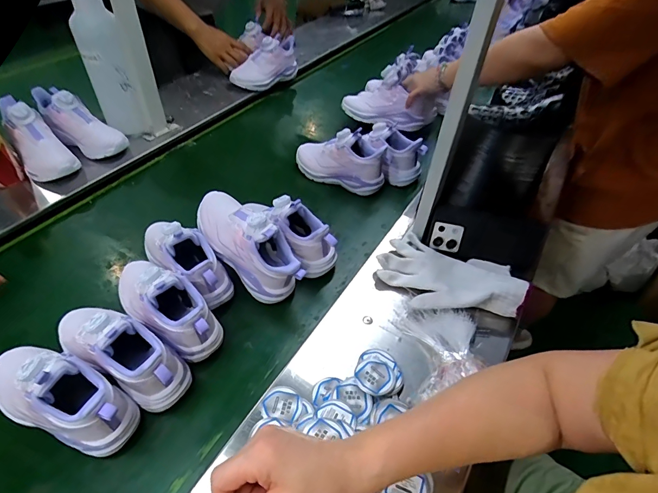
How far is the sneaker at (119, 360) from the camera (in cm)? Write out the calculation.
Edges: (68, 312), (182, 397)
Real size parallel to the image plane ≈ 18.0 cm
Apparent size = √((182 - 68)² + (397 - 312)²) = 142 px
Focal length ≈ 370 px
Depth = focal length · real size / apparent size = 370 · 18.0 / 142 = 46.9 cm
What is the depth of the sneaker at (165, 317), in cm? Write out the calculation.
Edges: (123, 269), (220, 346)
Real size parallel to the image plane ≈ 17.3 cm
Apparent size = √((220 - 123)² + (346 - 269)²) = 124 px
Depth = focal length · real size / apparent size = 370 · 17.3 / 124 = 51.6 cm
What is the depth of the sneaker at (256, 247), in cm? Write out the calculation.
Edges: (205, 194), (291, 293)
Real size parallel to the image plane ≈ 19.9 cm
Apparent size = √((291 - 205)² + (293 - 194)²) = 131 px
Depth = focal length · real size / apparent size = 370 · 19.9 / 131 = 56.2 cm
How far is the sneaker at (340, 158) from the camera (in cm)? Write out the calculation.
Edges: (296, 162), (382, 162)
Real size parallel to the image plane ≈ 18.3 cm
Apparent size = 382 - 296 = 86 px
Depth = focal length · real size / apparent size = 370 · 18.3 / 86 = 78.7 cm
